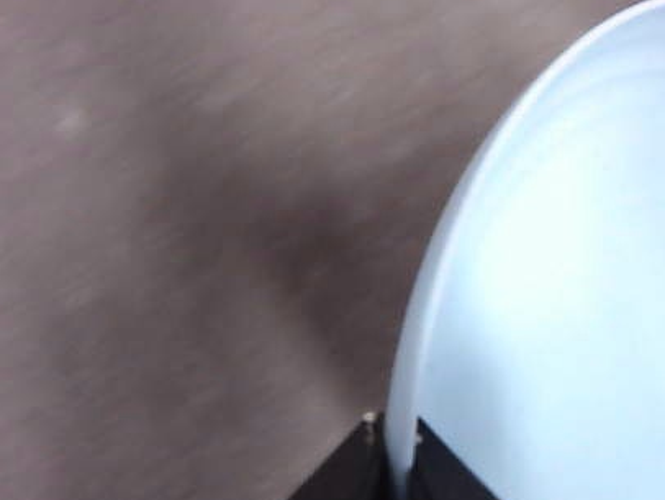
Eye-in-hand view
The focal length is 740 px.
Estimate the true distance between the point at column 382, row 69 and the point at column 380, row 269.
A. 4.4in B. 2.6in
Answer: A. 4.4in
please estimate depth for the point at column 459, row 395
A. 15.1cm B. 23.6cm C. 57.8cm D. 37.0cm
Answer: A. 15.1cm
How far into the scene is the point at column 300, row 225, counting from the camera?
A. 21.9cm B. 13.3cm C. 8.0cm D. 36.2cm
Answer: D. 36.2cm
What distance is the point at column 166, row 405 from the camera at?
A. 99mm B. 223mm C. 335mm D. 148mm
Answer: C. 335mm
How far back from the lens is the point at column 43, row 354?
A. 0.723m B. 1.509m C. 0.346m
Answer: C. 0.346m
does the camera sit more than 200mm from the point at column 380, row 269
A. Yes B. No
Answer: A. Yes
